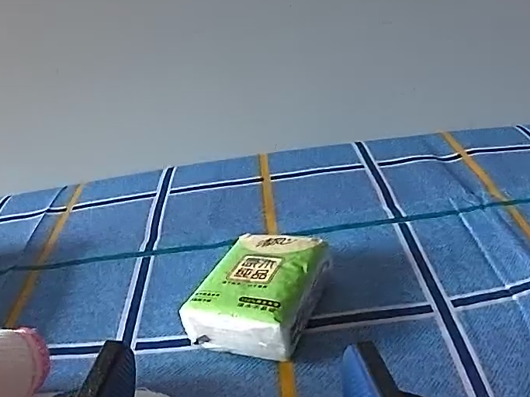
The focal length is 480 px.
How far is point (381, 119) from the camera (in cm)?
44.0
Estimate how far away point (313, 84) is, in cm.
42.5
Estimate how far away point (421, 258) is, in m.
0.259
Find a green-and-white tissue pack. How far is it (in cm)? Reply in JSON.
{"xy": [254, 304], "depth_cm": 21.2}
